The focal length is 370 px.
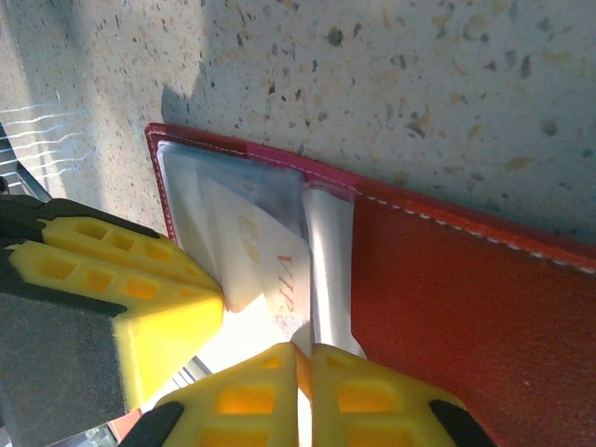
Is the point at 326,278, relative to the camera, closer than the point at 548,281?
No

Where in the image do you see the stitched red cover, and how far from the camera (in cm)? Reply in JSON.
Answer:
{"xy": [466, 308], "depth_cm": 6.9}

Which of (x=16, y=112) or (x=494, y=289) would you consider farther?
(x=16, y=112)

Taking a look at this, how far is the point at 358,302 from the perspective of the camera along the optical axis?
0.291ft

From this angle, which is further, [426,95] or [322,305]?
[322,305]

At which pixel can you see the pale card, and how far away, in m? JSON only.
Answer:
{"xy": [280, 270], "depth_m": 0.102}

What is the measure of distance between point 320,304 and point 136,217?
15.2 centimetres

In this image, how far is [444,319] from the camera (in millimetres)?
73

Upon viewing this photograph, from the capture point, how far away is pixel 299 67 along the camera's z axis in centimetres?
8.0

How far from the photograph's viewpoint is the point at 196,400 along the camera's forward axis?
6.4 centimetres

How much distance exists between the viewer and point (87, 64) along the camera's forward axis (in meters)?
0.172

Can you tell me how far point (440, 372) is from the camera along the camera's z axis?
0.079m

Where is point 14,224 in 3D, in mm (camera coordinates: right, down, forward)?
(-89, -1, 113)

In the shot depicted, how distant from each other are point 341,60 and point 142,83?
0.097 meters

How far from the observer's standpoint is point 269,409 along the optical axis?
71mm

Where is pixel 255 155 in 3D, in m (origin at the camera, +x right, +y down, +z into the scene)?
(-0.012, -0.020, 0.100)

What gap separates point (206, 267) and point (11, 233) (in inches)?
2.42

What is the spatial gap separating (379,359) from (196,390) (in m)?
0.046

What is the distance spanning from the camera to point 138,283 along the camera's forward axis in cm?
11.2
